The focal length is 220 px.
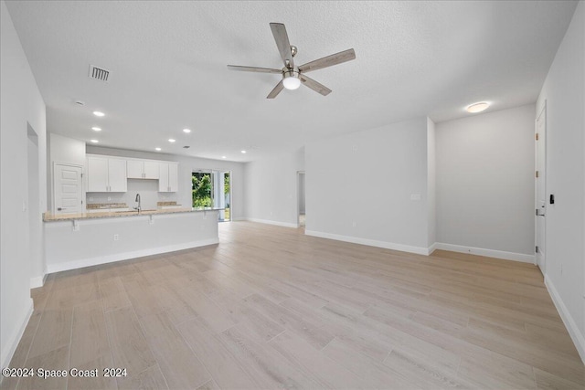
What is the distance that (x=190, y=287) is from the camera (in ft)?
9.36

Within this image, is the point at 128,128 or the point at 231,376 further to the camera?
the point at 128,128

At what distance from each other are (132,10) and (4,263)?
2.11 metres

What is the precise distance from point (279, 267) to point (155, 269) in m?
1.97

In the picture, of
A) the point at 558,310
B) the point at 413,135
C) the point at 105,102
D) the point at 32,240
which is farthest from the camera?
the point at 413,135

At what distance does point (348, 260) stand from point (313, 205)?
8.30ft

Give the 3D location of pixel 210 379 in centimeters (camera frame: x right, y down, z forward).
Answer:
(-53, 121, 144)

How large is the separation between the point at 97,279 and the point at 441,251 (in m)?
5.96

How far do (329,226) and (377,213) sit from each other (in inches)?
55.2

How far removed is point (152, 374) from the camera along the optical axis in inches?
58.2

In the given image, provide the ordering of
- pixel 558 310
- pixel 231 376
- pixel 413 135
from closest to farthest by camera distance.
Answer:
pixel 231 376
pixel 558 310
pixel 413 135

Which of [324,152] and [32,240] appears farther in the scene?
[324,152]

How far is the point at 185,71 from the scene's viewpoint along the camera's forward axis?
2590 millimetres

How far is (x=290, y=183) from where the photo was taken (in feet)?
26.5

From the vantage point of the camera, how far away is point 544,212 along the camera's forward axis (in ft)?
9.66

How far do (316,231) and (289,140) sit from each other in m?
2.63

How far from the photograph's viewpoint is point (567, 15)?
1.81m

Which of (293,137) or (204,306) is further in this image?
(293,137)

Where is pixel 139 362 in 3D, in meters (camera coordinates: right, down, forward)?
(-1.10, 1.21, 1.59)

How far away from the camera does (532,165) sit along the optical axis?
12.2 feet

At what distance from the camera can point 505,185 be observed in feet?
13.0

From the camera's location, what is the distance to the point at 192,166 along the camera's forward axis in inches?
334

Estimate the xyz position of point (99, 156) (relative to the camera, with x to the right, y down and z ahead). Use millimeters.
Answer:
(-5407, -1074, 6172)
